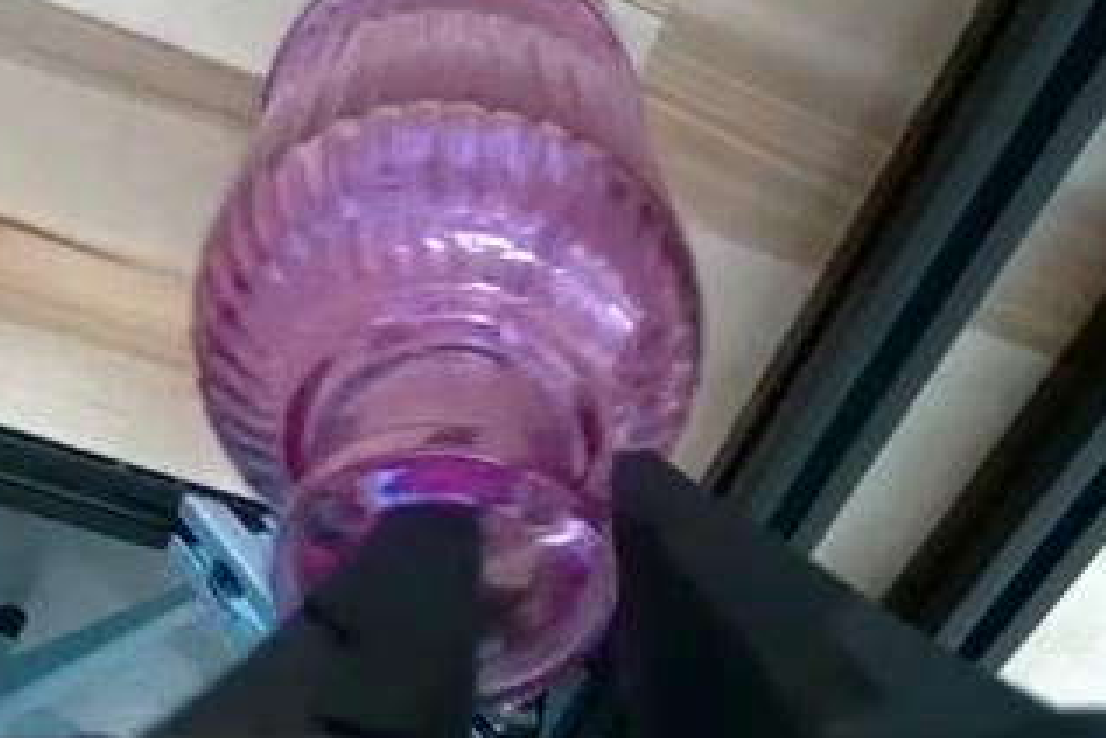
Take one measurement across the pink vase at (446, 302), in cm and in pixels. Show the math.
Real span ~ 5.8 cm
Opposite edges: (217, 217), (693, 393)
Apparent span = sqrt((693 - 217)**2 + (393 - 217)**2) = 507 px
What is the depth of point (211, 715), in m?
0.061
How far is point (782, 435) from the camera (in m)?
0.228
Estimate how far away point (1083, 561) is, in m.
0.239
